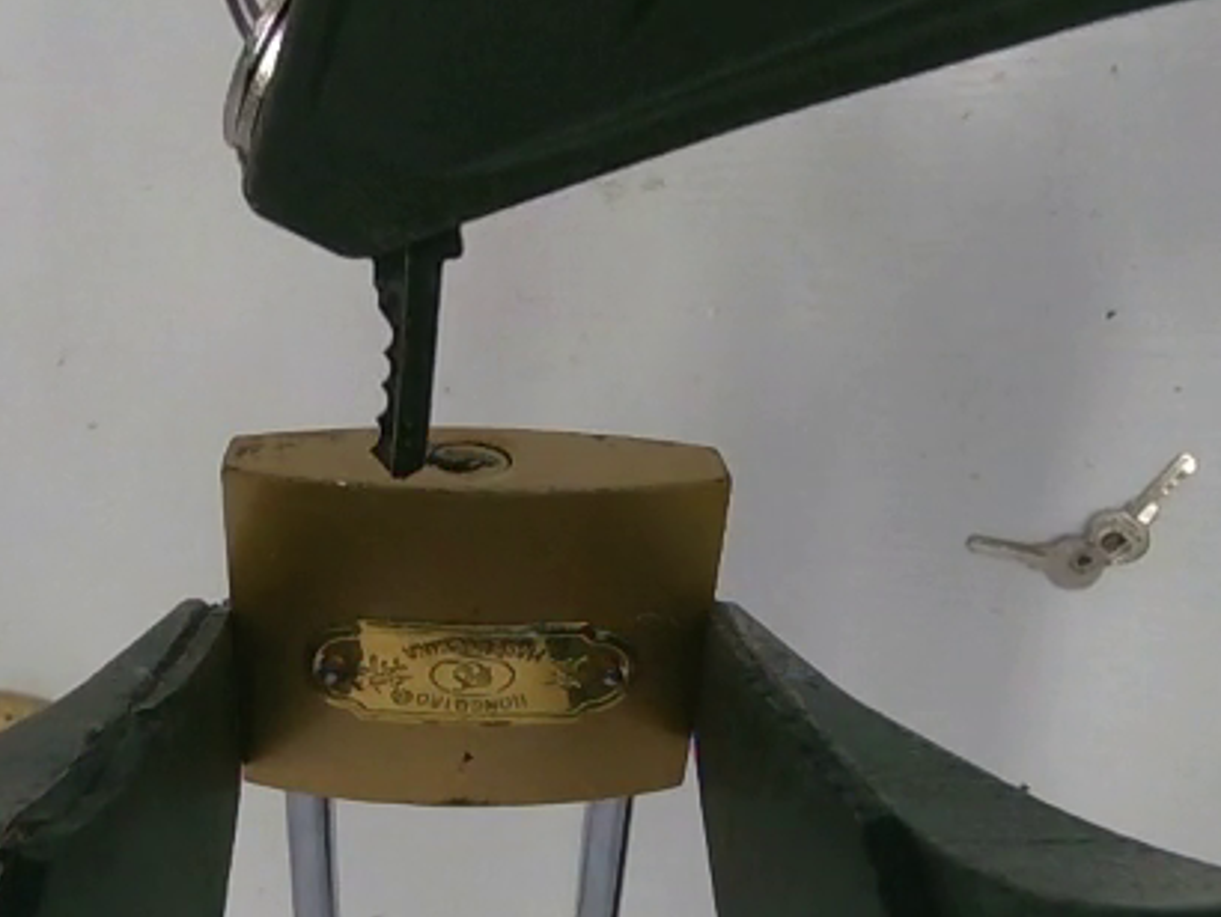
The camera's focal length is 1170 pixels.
Do you know how wide the padlock @ (469, 632) is? (Unit: inches) No need to be exact. Tell me briefly.
I'd estimate 2 inches.

What's farther from the viewpoint: the key blade @ (403, 275) or the padlock @ (469, 632)? Tell me briefly.
The padlock is farther.

